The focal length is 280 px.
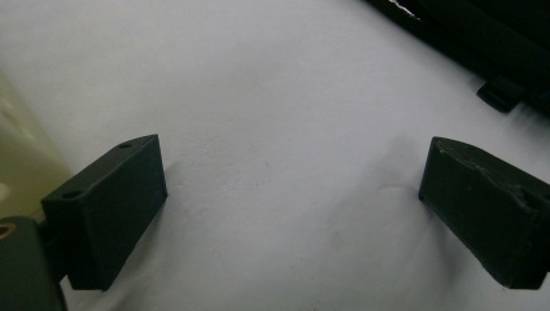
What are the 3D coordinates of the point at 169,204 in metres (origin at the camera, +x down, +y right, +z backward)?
(0.017, -0.036, -0.096)

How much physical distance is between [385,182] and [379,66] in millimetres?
54

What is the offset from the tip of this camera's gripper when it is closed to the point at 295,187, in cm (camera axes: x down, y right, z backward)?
(0.9, -0.3, 1.2)

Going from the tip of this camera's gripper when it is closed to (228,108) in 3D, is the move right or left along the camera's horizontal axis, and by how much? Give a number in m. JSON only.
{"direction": "left", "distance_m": 0.028}

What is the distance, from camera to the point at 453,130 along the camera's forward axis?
0.11m

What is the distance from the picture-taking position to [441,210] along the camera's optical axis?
8.0cm

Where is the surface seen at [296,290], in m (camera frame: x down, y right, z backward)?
(0.041, 0.006, -0.086)

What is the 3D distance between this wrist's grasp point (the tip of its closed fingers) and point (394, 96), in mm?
49

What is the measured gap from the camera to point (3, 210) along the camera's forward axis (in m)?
0.08

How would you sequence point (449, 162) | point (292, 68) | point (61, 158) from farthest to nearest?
point (292, 68) > point (61, 158) > point (449, 162)

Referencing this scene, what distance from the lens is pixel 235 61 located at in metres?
0.12

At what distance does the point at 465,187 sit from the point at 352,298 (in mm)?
46

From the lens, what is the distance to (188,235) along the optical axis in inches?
3.63

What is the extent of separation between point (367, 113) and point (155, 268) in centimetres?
9.5

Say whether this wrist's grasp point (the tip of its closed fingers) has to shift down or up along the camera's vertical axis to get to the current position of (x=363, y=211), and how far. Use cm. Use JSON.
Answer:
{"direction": "down", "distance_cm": 1.7}

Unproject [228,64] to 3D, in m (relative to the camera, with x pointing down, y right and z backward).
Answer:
(-0.040, -0.020, -0.122)

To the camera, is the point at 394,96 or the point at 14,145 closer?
the point at 14,145

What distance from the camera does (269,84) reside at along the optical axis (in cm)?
11.8

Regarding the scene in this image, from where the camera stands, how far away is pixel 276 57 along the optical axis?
0.12 m

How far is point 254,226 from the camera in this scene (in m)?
0.09

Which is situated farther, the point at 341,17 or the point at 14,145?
the point at 341,17

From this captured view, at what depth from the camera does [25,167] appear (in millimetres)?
78

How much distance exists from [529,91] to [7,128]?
0.586 feet

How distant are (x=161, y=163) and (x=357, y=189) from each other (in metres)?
0.07

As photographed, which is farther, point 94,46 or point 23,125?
point 94,46

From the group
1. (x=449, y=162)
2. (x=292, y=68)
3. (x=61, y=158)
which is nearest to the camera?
(x=449, y=162)

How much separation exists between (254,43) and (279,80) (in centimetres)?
2.4
